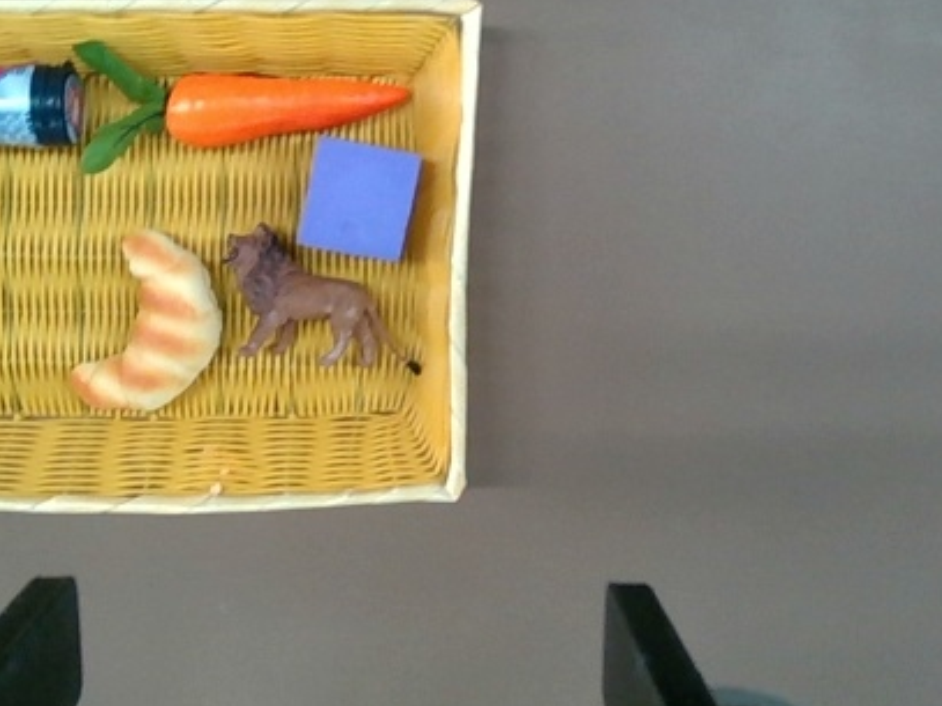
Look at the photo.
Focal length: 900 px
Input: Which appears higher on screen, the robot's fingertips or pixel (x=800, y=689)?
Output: The robot's fingertips.
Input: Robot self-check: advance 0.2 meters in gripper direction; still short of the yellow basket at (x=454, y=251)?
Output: Yes.
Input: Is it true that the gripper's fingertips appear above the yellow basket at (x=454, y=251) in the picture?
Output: No.
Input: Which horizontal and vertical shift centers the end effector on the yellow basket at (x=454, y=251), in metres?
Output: Right: 0.039 meters, up: 0.034 meters.
